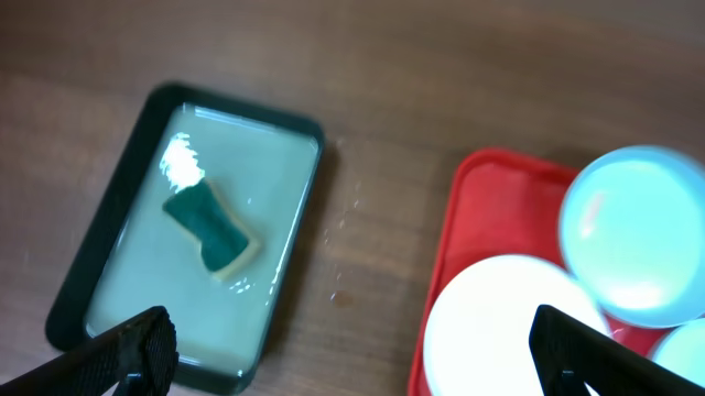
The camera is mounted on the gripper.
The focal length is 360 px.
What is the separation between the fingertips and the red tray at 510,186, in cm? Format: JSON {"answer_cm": 35.2}
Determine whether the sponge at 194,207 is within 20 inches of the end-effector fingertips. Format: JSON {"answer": true}
